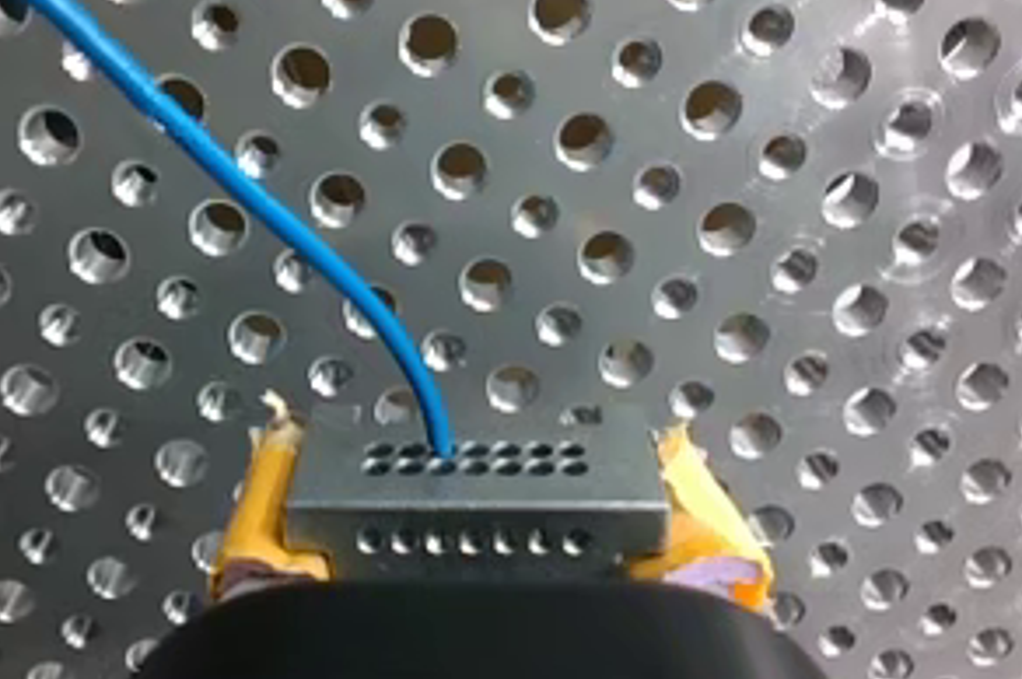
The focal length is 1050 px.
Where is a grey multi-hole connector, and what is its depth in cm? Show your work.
Location: (544, 505)
Edge pixels: (292, 491), (663, 491)
Span in pixels = 663 - 292 = 371 px
Physical span: about 4.0 cm
Depth = focal length * physical span / span in pixels = 1050 * 4.0 / 371 = 11.3 cm
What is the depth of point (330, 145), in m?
0.17
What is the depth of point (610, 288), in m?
0.18
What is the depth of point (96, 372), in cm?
17.9
